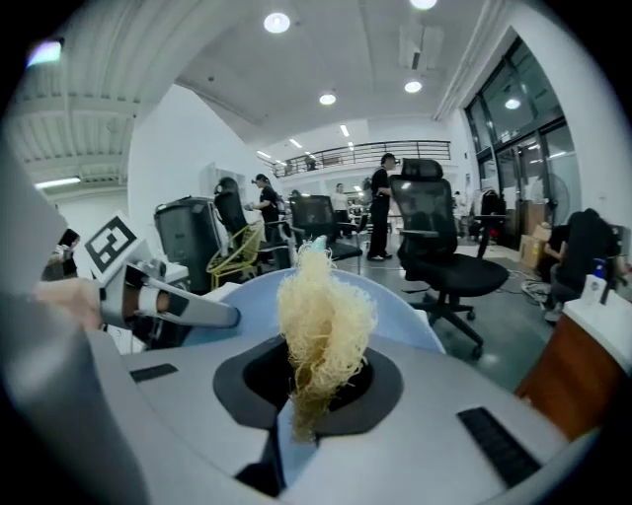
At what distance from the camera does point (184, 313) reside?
10.7 cm

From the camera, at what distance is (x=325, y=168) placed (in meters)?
5.13

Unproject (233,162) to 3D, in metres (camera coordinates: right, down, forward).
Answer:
(-1.770, -1.964, 2.721)

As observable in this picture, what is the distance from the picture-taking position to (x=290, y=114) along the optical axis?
4558mm

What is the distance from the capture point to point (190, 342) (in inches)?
4.88

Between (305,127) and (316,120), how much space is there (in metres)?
0.55

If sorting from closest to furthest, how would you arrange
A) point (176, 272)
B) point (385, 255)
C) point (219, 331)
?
point (219, 331) < point (176, 272) < point (385, 255)

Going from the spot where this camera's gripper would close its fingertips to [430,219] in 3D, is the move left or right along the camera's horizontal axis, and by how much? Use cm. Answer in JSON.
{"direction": "right", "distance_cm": 76.1}

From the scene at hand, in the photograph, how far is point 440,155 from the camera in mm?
3504

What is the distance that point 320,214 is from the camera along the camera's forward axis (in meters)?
1.50

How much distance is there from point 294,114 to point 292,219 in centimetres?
594.3

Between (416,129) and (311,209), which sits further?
(416,129)

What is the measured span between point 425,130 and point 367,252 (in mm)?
5195

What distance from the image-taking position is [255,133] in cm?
551.1

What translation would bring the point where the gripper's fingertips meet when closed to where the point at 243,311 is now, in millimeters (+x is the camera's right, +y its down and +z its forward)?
(-79, 18, 55)

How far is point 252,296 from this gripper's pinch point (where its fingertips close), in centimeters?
9.5

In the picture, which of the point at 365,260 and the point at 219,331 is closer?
the point at 219,331

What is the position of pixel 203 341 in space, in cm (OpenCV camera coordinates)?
(-12.6, 10.1, 13.1)

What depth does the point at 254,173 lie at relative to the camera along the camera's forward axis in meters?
3.33

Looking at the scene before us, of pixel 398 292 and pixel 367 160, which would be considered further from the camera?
pixel 367 160

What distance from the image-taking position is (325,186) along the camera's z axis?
17.943ft

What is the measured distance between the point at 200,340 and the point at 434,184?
1325mm

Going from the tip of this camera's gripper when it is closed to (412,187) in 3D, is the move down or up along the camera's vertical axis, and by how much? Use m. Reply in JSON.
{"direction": "up", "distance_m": 0.490}

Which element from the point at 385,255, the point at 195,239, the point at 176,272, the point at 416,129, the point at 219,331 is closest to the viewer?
the point at 219,331

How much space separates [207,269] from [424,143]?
6.38 meters

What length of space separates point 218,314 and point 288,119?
23.536 feet

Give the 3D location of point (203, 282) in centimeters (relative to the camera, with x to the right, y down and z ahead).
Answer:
(-107.9, 29.5, 124.2)
